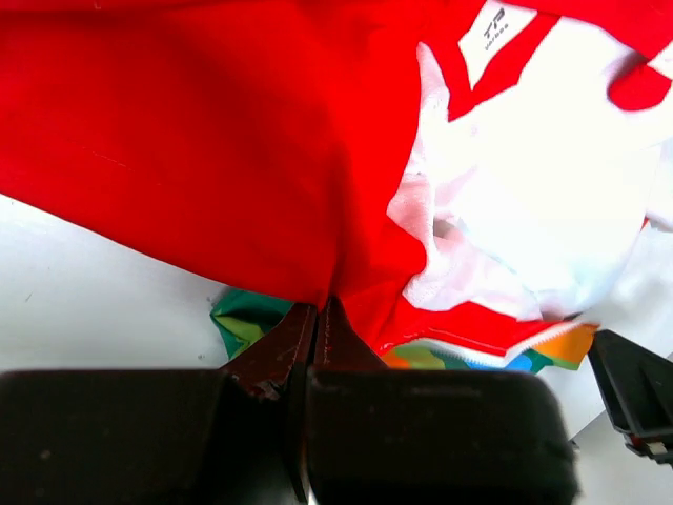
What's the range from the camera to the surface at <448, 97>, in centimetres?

Roughly 19.2 centimetres.

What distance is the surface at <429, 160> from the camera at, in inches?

The depth is 8.1 inches.

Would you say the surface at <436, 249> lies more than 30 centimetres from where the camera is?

No.

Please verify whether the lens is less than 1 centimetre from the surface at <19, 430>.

No.

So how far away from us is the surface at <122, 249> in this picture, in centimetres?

Roughly 17.6 centimetres.

